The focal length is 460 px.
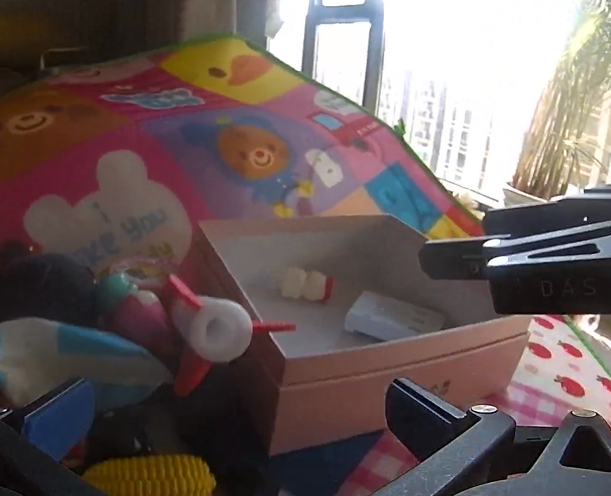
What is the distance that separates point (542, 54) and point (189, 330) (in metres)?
1.947

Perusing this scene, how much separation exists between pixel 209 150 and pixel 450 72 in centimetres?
225.0

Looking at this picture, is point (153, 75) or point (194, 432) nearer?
point (194, 432)

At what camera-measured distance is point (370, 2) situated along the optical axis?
2585mm

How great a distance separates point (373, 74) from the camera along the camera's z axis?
2726 mm

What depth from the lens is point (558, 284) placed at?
5.28 inches

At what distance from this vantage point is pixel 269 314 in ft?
1.242

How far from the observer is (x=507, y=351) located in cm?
29.7

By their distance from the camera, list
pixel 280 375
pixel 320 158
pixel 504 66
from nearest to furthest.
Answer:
pixel 280 375, pixel 320 158, pixel 504 66

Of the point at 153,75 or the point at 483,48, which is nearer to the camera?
the point at 153,75

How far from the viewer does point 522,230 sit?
0.805 feet

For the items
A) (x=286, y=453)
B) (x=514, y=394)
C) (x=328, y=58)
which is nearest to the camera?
(x=286, y=453)

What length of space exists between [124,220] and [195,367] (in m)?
0.248

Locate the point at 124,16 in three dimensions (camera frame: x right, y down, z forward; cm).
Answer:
(-37.6, -51.4, 86.1)

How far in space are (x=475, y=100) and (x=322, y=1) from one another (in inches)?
56.97

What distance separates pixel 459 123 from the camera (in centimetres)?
238.6

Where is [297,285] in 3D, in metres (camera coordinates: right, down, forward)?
(-0.007, 0.033, 0.402)

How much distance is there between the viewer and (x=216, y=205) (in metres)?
0.458

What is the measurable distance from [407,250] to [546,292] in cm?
29.8

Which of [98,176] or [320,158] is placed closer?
[98,176]

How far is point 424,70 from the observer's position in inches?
97.52

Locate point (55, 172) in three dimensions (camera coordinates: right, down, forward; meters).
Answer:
(-0.234, -0.075, 0.387)

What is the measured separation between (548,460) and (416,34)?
9.072 ft
